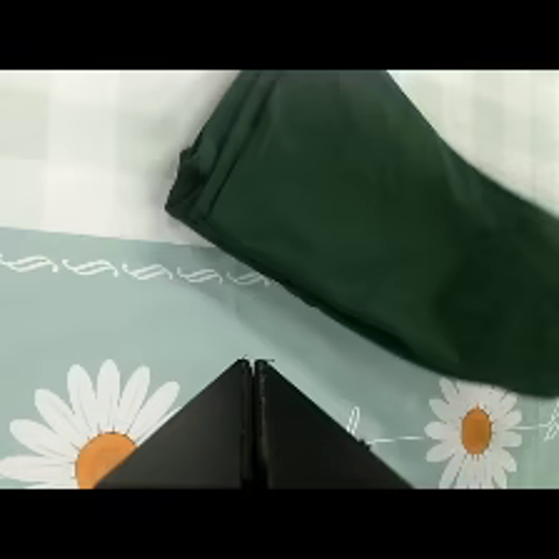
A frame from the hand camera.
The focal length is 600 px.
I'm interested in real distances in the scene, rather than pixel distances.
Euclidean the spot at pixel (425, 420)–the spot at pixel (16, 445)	30.2 centimeters.
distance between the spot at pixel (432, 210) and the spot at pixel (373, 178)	6.2 centimeters.
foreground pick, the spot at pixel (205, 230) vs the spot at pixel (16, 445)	The spot at pixel (16, 445).
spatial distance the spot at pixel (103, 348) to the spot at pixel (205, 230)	9.7 centimeters.
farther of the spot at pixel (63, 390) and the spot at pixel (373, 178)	The spot at pixel (373, 178).
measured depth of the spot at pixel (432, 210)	46.5 centimeters.
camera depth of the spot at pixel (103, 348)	34.6 centimeters.
